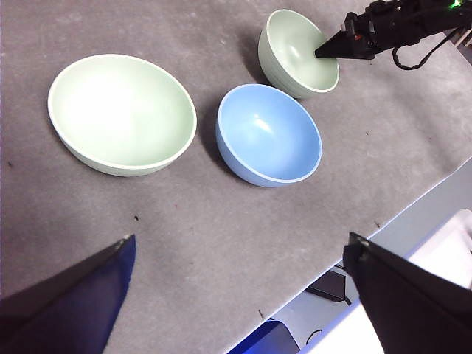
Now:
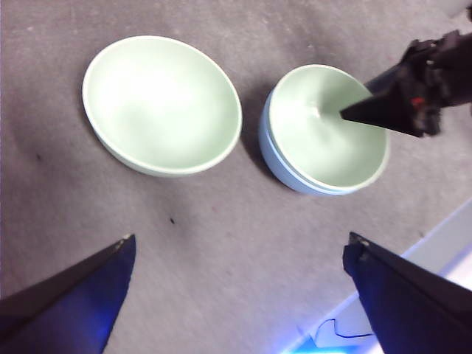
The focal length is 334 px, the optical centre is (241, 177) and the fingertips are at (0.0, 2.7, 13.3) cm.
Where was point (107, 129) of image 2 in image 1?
[72, 136]
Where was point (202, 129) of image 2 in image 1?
[162, 134]
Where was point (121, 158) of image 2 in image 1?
[86, 161]
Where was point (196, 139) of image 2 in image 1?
[157, 143]
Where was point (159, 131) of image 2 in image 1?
[123, 137]
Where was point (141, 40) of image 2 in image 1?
[100, 58]
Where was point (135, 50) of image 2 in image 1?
[95, 67]
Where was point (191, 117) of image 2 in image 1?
[152, 124]
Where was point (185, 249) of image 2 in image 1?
[149, 243]
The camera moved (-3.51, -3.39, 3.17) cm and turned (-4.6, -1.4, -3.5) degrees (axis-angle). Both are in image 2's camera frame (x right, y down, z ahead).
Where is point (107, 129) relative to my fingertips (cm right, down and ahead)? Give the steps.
Same point in image 1: (72, 136)
Lens distortion: small
With the camera's turn undone = (72, 136) rotated by (4.6, 1.4, 3.5) degrees = (83, 99)
Disparity in y = 99 − 129 = -30 px
Pixels from centre = 99 − 177 = -78 px
Depth = (focal length × move down − pixels from centre × move ahead) ÷ disparity = (334 × (-3.39) − (-78) × 3.17) ÷ (-30) = (-1132.26 − (-247.26)) ÷ (-30) = -885 ÷ (-30) = 29.5 cm
Right of the camera = (x − centre x) × depth ÷ focal length = (107 − 241) × 29.5 ÷ 334 = -11.8 cm
Down from the camera = (y − centre y) × depth ÷ focal length = (129 − 177) × 29.5 ÷ 334 = -4.2 cm
From the fingertips = (right, down, depth) − fingertips = (-11.8, -4.2, 29.5) − (0.0, 2.7, 13.3) = (-11.8, -6.9, 16.2) cm
Would the fingertips close on that exact spot? no
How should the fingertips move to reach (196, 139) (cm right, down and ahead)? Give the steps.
Same point in image 1: (157, 143)
Lens distortion: small
With the camera's turn undone = (157, 143) rotated by (4.6, 1.4, 3.5) degrees = (168, 111)
Disparity in x = 168 − 196 = -28 px
Pixels from centre = 168 − 241 = -73 px
Depth = (focal length × move right − pixels from centre × move ahead) ÷ disparity = (334 × (-3.51) − (-73) × 3.17) ÷ (-28) = (-1172.34 − (-231.41)) ÷ (-28) = -940.93 ÷ (-28) = 33.6 cm
Right of the camera = (x − centre x) × depth ÷ focal length = (196 − 241) × 33.6 ÷ 334 = -4.5 cm
Down from the camera = (y − centre y) × depth ÷ focal length = (139 − 177) × 33.6 ÷ 334 = -3.8 cm
From the fingertips = (right, down, depth) − fingertips = (-4.5, -3.8, 33.6) − (0.0, 2.7, 13.3) = (-4.5, -6.5, 20.3) cm
Would the fingertips close on that exact spot? no
